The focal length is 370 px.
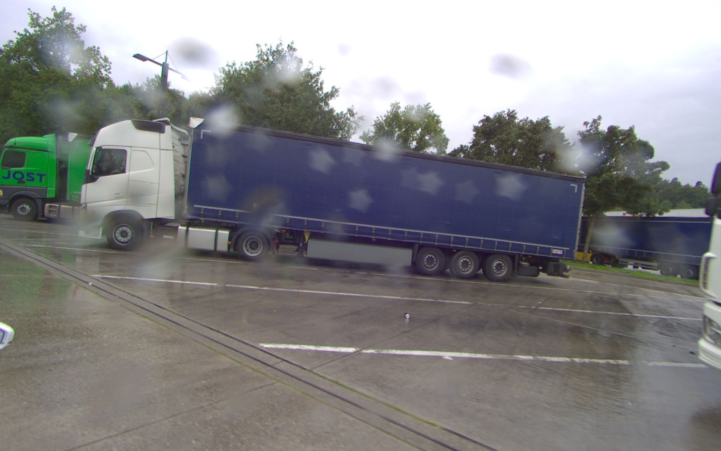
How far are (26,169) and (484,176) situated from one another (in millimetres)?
19360

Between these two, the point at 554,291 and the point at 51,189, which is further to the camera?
the point at 51,189

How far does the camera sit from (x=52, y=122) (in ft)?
62.1

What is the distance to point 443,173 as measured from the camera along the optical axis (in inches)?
493

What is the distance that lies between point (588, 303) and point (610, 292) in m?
3.97

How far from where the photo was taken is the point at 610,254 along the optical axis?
102 feet

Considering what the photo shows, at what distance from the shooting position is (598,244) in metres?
30.4

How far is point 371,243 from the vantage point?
12633mm

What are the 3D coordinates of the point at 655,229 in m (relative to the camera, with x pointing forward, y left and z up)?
(25.76, -20.40, 0.43)

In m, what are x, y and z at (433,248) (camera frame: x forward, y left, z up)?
(12.65, -2.45, -0.44)

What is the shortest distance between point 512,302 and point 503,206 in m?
4.63

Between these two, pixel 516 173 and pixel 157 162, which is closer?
pixel 157 162

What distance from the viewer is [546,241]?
13408mm

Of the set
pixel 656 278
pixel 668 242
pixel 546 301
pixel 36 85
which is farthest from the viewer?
pixel 668 242

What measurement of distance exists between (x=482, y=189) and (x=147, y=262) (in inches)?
410

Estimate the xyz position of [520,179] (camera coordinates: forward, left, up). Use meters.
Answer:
(13.07, -5.59, 1.92)

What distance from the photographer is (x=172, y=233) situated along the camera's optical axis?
11.3 meters

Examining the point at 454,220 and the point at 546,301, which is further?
the point at 454,220

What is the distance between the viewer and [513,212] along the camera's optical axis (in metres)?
13.1

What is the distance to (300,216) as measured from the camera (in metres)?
11.7

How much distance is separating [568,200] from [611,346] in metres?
8.48

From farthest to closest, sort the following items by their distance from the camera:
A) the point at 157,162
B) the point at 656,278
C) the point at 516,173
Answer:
the point at 656,278 > the point at 516,173 > the point at 157,162

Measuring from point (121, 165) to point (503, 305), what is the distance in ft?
37.0
